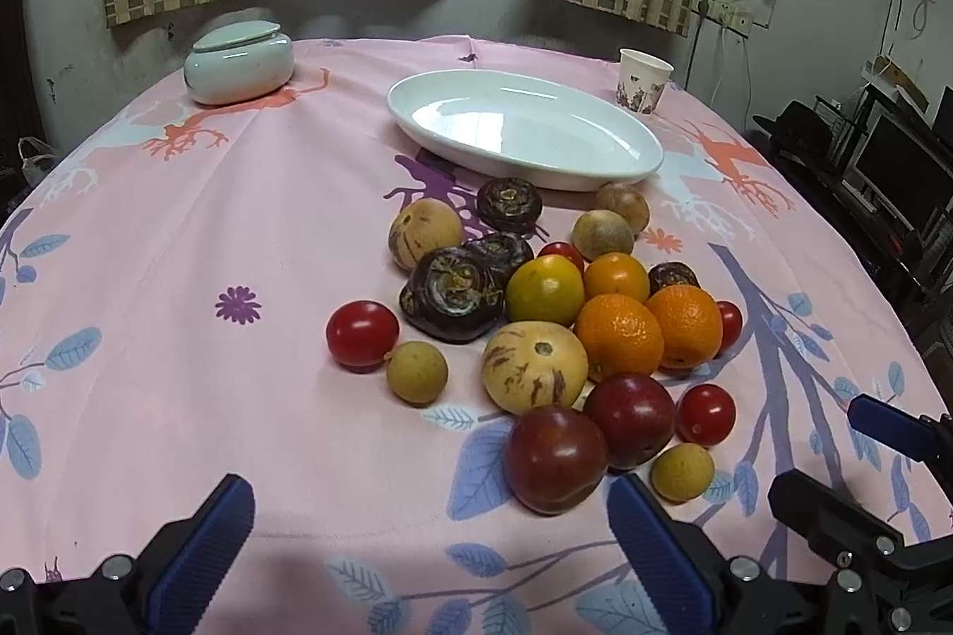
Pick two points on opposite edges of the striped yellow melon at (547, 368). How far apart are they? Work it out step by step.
True size ≈ 4.5 cm
Opposite edges: (481, 368), (588, 368)
Size in pixels = 588 − 481 = 107 px
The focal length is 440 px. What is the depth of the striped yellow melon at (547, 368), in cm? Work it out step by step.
Distance from the camera = focal length × true size / size in pixels = 440 × 4.5 / 107 = 18.5 cm
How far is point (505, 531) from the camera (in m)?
0.15
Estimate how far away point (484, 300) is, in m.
0.20
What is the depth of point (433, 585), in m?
0.14
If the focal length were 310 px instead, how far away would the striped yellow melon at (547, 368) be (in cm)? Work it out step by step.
Distance from the camera = focal length × true size / size in pixels = 310 × 4.5 / 107 = 13.0 cm
